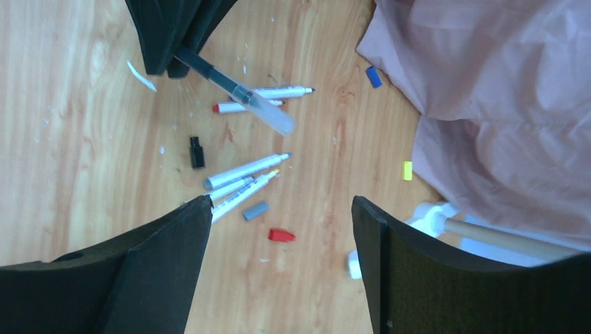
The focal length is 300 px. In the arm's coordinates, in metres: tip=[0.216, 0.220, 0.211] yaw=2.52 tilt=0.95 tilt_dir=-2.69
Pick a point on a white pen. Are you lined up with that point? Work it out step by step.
White pen: at (216, 181)
Going straight down, the gripper lands at: (184, 173)
Offset right in the picture ~ 0.030 m
Offset up in the picture ~ -0.009 m
Picture right, in the arm's axes = (cos(yaw), sin(yaw)) = (cos(2.52), sin(2.52)) = (-0.813, 0.582)
Picture up, in the arm's axes = (-sin(yaw), cos(yaw)) = (-0.582, -0.813)
Move = offset right * picture right + offset up * picture up = 0.030 * (-0.813, 0.582) + (-0.009) * (-0.582, -0.813) = (-0.019, 0.025) m
Goal = tip + move = (0.216, 0.220) + (-0.019, 0.025) = (0.197, 0.245) m
Distance to move = sqrt((-0.019)**2 + 0.025**2) = 0.031 m
Lined up (within 0.02 m)? 0.031 >= 0.02, so no
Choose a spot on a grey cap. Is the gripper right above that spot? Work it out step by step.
Grey cap: at (259, 209)
Going straight down, the gripper lands at: (184, 173)
Offset right in the picture ~ 0.082 m
Offset up in the picture ~ -0.046 m
Picture right, in the arm's axes = (cos(yaw), sin(yaw)) = (cos(2.52), sin(2.52)) = (-0.813, 0.582)
Picture up, in the arm's axes = (-sin(yaw), cos(yaw)) = (-0.582, -0.813)
Move = offset right * picture right + offset up * picture up = 0.082 * (-0.813, 0.582) + (-0.046) * (-0.582, -0.813) = (-0.040, 0.085) m
Goal = tip + move = (0.216, 0.220) + (-0.040, 0.085) = (0.176, 0.305) m
Distance to move = sqrt((-0.040)**2 + 0.085**2) = 0.094 m
Lined up (within 0.02 m)? 0.094 >= 0.02, so no
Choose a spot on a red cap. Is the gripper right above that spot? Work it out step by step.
Red cap: at (279, 236)
Going straight down, the gripper lands at: (184, 173)
Offset right in the picture ~ 0.108 m
Offset up in the picture ~ -0.082 m
Picture right, in the arm's axes = (cos(yaw), sin(yaw)) = (cos(2.52), sin(2.52)) = (-0.813, 0.582)
Picture up, in the arm's axes = (-sin(yaw), cos(yaw)) = (-0.582, -0.813)
Move = offset right * picture right + offset up * picture up = 0.108 * (-0.813, 0.582) + (-0.082) * (-0.582, -0.813) = (-0.040, 0.130) m
Goal = tip + move = (0.216, 0.220) + (-0.040, 0.130) = (0.176, 0.350) m
Distance to move = sqrt((-0.040)**2 + 0.130**2) = 0.136 m
Lined up (within 0.02 m)? 0.136 >= 0.02, so no
